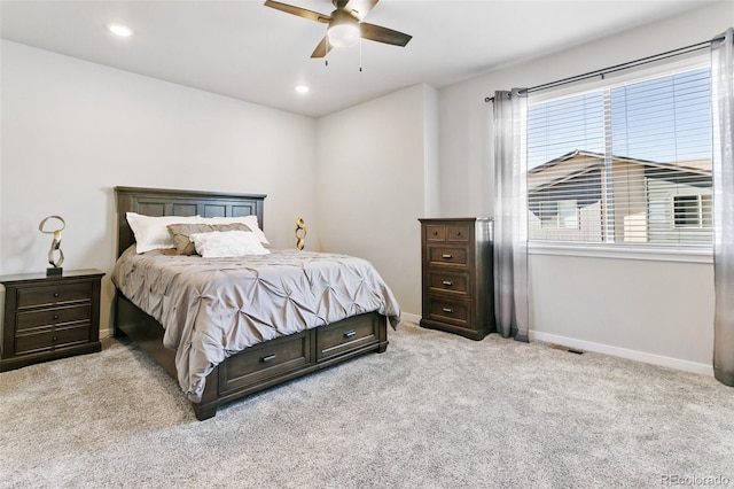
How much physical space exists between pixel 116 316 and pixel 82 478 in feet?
7.91

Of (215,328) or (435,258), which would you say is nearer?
(215,328)

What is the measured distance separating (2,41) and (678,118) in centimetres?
551

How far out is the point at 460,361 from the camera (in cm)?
281

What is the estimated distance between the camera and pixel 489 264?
3.54 metres

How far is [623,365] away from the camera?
2.73 m

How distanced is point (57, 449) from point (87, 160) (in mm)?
2739

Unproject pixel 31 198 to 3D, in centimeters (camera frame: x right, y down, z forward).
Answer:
(-294, -41, 311)

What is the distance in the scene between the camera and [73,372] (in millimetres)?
2588

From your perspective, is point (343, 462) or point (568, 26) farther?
point (568, 26)

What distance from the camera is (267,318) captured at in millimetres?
2174

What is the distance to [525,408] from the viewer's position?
2068 millimetres

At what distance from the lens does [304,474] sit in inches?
59.8

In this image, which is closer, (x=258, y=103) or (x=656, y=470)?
(x=656, y=470)

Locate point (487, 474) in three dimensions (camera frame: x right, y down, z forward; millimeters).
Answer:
(517, 982, 1515)

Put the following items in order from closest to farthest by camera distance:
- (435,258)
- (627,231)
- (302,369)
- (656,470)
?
(656,470) < (302,369) < (627,231) < (435,258)

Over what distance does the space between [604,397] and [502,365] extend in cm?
68

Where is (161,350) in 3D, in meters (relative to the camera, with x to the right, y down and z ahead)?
(-1.40, 0.72, 2.42)

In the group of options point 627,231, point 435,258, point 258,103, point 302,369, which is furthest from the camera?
point 258,103

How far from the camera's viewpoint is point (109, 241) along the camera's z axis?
3535 millimetres

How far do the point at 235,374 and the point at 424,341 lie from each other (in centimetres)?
177

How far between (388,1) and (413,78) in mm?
1392

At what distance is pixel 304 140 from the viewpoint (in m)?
5.09
